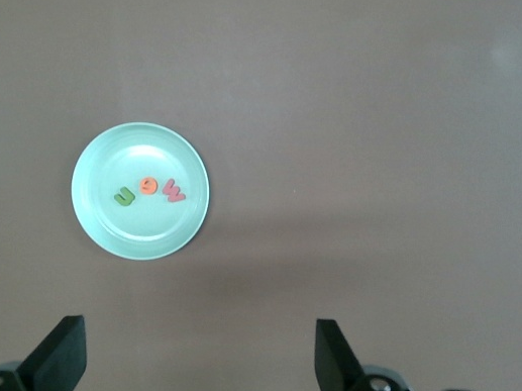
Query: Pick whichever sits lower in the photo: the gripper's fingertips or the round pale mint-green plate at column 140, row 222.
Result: the gripper's fingertips
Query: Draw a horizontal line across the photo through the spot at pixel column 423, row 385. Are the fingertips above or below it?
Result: above
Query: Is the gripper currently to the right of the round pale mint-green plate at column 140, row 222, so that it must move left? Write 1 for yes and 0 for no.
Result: 1
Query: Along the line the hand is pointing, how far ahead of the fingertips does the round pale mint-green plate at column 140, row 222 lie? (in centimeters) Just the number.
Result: 42.0
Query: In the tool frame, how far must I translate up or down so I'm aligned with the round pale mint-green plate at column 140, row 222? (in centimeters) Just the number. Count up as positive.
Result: -4.6
